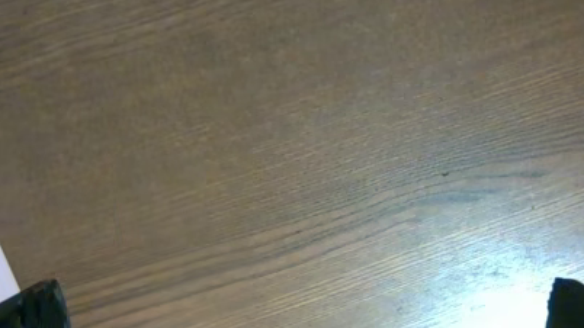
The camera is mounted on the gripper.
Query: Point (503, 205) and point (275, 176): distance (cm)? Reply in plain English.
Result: It's about 16.1cm.
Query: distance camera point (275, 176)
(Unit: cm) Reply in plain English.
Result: Roughly 31.4cm.
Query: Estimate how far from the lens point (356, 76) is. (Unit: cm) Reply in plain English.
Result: It's about 31.4cm away.
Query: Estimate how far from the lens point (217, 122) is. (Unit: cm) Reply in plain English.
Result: It's about 30.8cm away.
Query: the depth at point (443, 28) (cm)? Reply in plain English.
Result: Its depth is about 31.8cm.
